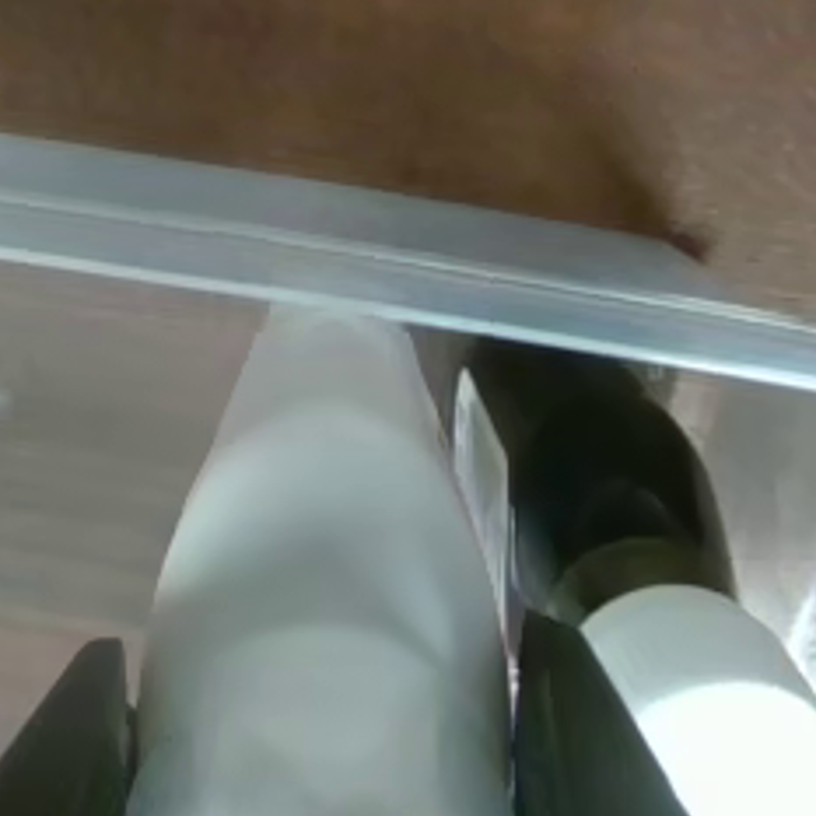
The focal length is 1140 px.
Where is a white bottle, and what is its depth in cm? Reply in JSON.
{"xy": [320, 800], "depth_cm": 7.8}
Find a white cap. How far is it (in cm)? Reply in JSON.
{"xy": [709, 681], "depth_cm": 13.7}
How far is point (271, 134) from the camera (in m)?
0.231
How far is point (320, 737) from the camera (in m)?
0.081
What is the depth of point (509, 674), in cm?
9.1
